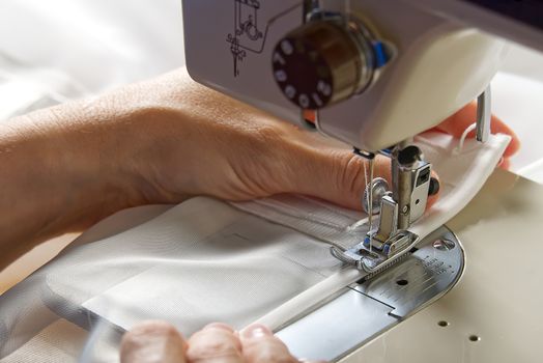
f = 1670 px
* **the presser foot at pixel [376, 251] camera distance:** 594mm.
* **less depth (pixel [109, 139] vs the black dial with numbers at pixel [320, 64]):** The black dial with numbers at pixel [320, 64].
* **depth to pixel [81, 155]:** 679mm.
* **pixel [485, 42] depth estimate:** 529mm.
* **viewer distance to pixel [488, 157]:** 656mm.
